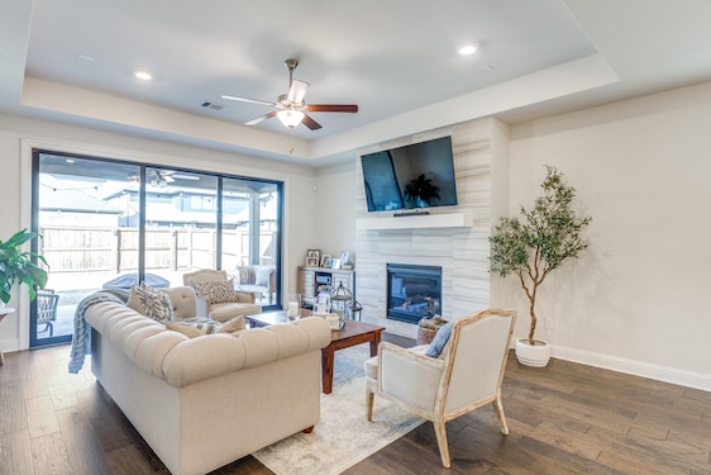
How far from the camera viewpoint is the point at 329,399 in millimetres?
3181

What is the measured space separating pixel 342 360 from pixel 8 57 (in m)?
4.09

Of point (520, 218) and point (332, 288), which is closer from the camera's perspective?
point (520, 218)

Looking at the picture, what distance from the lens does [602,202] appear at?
4149 millimetres

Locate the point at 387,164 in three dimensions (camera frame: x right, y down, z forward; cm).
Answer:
(46, -106, 541)

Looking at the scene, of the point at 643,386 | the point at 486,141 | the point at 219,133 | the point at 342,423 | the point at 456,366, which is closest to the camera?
the point at 456,366

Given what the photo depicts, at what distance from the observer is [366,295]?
19.4ft

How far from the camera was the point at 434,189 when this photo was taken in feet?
16.2

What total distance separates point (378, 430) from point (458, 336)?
1018 millimetres

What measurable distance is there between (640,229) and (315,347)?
361 centimetres

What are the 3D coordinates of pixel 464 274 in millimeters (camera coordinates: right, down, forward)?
(1383, 464, 4769)

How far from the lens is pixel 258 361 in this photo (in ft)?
7.13

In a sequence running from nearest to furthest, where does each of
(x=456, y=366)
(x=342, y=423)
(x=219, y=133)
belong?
(x=456, y=366) → (x=342, y=423) → (x=219, y=133)

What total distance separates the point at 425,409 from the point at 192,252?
482 centimetres

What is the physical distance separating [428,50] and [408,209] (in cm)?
234

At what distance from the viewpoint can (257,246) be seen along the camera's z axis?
6832mm

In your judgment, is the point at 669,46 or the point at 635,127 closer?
the point at 669,46

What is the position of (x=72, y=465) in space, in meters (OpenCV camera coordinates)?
(-1.70, 1.36, 2.21)

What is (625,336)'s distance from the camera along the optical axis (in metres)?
4.01

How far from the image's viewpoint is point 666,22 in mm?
2568

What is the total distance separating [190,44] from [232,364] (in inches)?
112

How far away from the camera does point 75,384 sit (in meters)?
3.41
